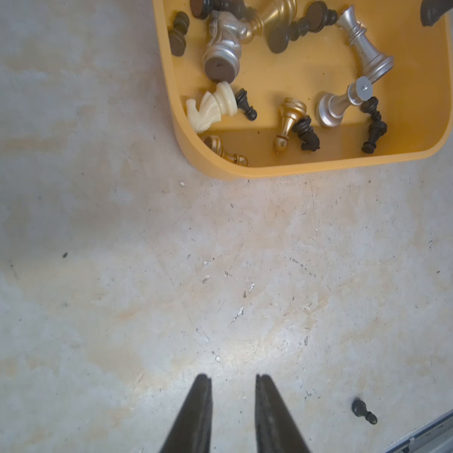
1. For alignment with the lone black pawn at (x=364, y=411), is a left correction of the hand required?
no
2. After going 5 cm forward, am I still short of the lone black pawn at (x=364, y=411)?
yes
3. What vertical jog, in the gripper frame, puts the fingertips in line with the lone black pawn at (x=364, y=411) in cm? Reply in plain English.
18.0 cm down relative to the gripper axis.
